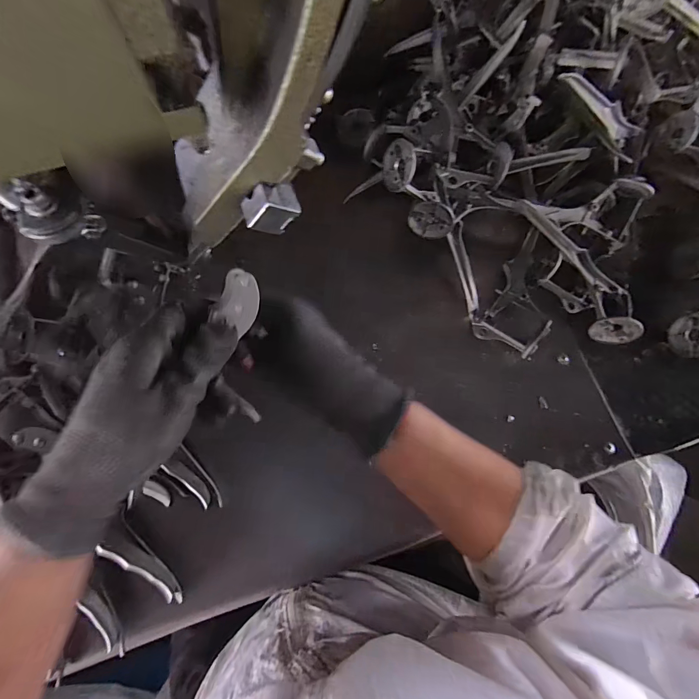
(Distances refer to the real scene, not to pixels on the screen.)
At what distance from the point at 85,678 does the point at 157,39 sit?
1.173 m

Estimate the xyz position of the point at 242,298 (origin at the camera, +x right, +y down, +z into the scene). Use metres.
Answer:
(-0.066, -0.031, 0.234)

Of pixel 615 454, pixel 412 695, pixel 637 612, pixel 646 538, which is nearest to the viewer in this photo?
pixel 412 695

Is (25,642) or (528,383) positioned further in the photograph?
(528,383)

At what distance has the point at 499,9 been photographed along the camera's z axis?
37.8cm

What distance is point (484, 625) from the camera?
0.829 ft

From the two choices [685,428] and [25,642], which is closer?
[25,642]

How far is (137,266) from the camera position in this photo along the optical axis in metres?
0.395

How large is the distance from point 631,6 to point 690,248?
9.54 inches

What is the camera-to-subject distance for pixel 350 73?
442mm

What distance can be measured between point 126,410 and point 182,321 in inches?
2.42

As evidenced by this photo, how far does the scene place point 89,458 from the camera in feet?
0.618

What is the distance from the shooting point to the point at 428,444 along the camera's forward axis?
248 mm

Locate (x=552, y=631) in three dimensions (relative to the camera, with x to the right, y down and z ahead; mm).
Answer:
(110, 153, 205)

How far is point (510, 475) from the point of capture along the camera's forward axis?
0.828 feet

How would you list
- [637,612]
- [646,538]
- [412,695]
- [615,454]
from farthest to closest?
1. [646,538]
2. [615,454]
3. [637,612]
4. [412,695]

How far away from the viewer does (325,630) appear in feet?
0.988

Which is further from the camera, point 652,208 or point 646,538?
point 646,538

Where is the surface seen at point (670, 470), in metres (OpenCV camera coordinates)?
(0.566, 0.213, 0.667)

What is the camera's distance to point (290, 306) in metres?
0.270

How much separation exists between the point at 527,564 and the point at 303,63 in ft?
0.925

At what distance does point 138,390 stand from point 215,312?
0.206 ft

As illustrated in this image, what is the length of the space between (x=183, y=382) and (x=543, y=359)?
345 millimetres
